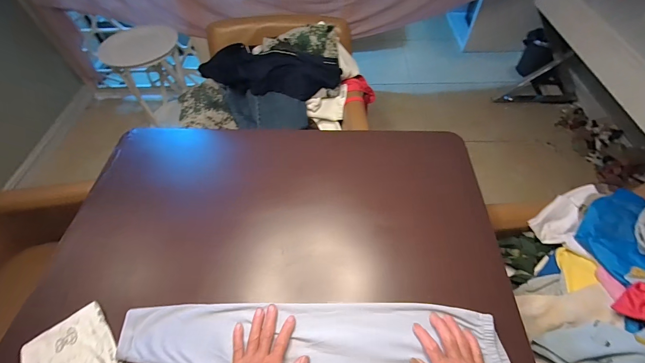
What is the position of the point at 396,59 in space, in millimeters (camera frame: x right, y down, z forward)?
(609, -1009, 2441)

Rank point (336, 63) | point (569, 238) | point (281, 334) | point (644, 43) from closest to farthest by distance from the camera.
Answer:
1. point (281, 334)
2. point (569, 238)
3. point (336, 63)
4. point (644, 43)

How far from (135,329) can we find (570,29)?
6.659 ft

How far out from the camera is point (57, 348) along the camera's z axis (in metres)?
0.536

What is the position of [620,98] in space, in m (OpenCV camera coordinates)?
(1.189, -0.330, 1.178)

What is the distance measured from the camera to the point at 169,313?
0.580 metres

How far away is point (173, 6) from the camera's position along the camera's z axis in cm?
184.9

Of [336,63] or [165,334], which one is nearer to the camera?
[165,334]

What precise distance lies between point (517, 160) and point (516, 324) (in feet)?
5.390

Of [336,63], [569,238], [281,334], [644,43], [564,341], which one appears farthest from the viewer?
[644,43]

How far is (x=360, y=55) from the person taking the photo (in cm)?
235.9

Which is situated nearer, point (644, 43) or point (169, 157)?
point (169, 157)

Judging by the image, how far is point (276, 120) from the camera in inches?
45.04

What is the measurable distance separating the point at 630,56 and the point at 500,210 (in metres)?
0.804

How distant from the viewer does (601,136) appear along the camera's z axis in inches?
70.25

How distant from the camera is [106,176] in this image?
787 mm

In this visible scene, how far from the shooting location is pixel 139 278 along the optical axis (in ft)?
2.466

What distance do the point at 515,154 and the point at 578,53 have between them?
67.2 centimetres

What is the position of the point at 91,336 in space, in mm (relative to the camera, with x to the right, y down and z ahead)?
(-428, 287, 547)

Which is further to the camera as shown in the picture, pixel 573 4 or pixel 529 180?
pixel 529 180

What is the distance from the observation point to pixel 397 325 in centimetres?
54.2

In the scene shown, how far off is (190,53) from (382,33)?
4.848 feet

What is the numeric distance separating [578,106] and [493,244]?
204.3cm
